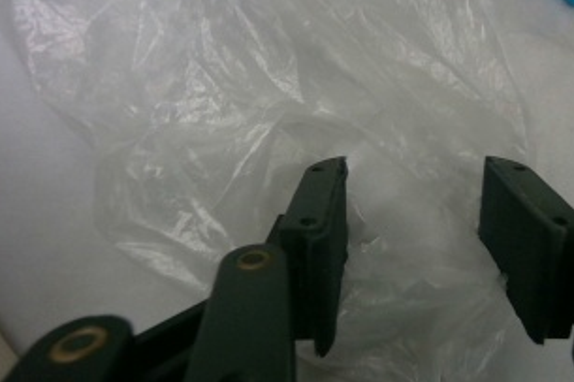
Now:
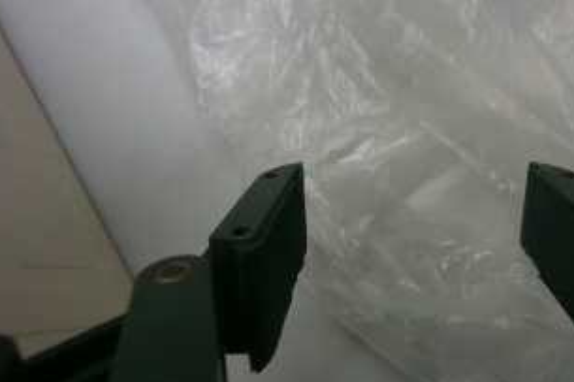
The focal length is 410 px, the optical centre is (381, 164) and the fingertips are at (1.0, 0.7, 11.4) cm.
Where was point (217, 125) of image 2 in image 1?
[59, 101]
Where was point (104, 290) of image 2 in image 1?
out of view
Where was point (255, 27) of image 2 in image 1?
out of view
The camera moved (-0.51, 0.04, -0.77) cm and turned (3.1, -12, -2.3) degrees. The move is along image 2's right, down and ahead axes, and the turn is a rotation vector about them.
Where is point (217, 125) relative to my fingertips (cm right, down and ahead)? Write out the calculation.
Same point in image 1: (59, 101)
Lens distortion: too large to triangulate
Estimated depth ~ 14.6 cm
Right of the camera = (x - centre x) * depth / focal length = (217 - 381) * 14.6 / 410 = -5.8 cm
Down from the camera = (y - centre y) * depth / focal length = (125 - 164) * 14.6 / 410 = -1.4 cm
Offset = (right, down, depth) - fingertips = (-5.8, -1.4, 14.6) - (1.0, 0.7, 11.4) = (-6.8, -2.1, 3.2) cm
Between the fingers? no
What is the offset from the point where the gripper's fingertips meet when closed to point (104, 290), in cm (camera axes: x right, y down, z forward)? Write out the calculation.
Same point in image 1: out of view, so can't triangulate
Estimated depth ~ 11.4 cm
Right of the camera = (x - centre x) * depth / focal length = (104 - 381) * 11.4 / 410 = -7.7 cm
Down from the camera = (y - centre y) * depth / focal length = (290 - 164) * 11.4 / 410 = 3.5 cm
Offset = (right, down, depth) - fingertips = (-7.7, 3.5, 11.4) - (1.0, 0.7, 11.4) = (-8.7, 2.8, 0.0) cm
Between the fingers? no
